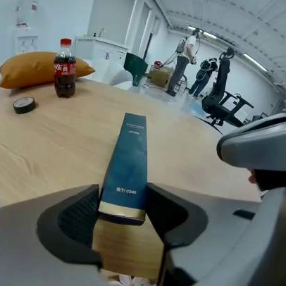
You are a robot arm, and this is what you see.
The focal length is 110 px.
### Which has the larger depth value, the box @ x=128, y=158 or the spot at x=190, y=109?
The spot at x=190, y=109.

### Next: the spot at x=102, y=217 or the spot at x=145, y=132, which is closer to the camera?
The spot at x=102, y=217.

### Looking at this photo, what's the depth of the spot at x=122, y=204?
8.5 cm.

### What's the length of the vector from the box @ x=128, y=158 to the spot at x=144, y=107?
26.7 cm.

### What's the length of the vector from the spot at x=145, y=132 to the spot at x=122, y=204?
9.0 cm.

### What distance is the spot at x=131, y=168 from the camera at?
10.8 cm.

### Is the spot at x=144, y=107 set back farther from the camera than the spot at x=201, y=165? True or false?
True.

